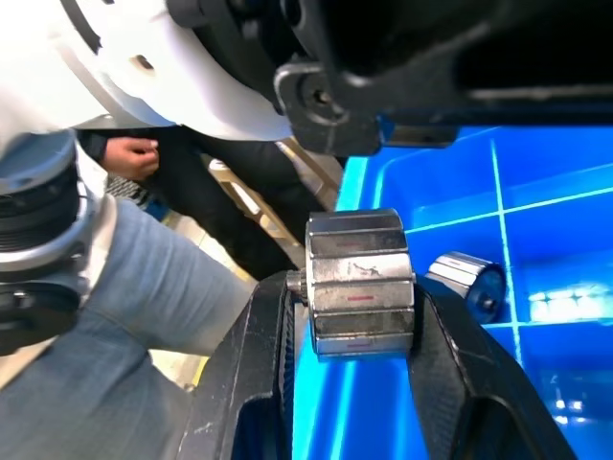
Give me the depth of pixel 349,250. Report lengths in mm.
About 87 millimetres.
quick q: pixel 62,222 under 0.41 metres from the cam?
yes
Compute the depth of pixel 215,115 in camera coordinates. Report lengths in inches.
Depth: 3.6 inches.
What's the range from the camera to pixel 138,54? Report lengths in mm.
Around 87 millimetres.
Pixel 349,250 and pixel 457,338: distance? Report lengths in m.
It comes to 0.029 metres.
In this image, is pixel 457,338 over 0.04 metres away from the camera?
yes
